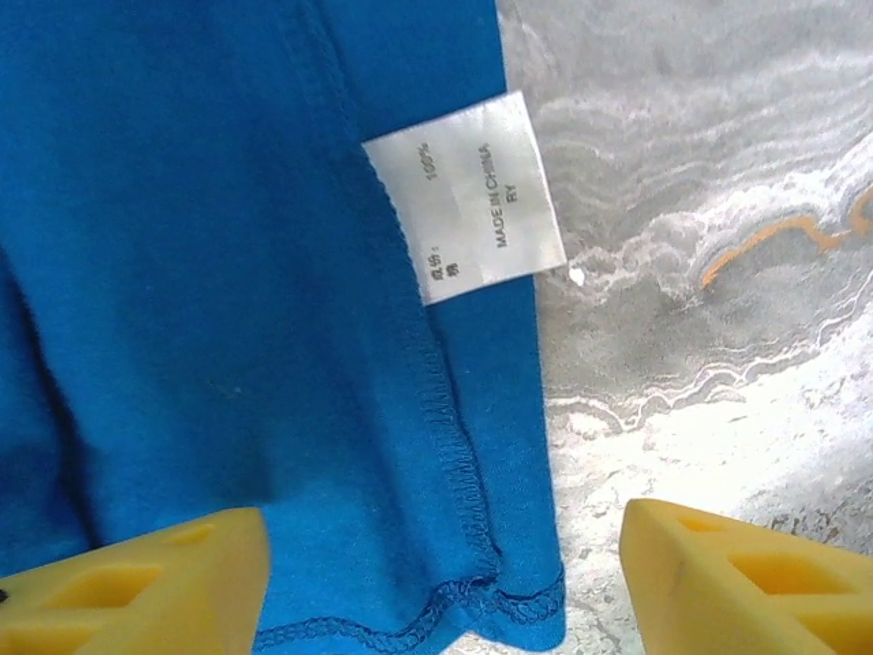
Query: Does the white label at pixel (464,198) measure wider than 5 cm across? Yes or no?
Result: no
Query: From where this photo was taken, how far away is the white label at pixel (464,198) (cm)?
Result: 9.9
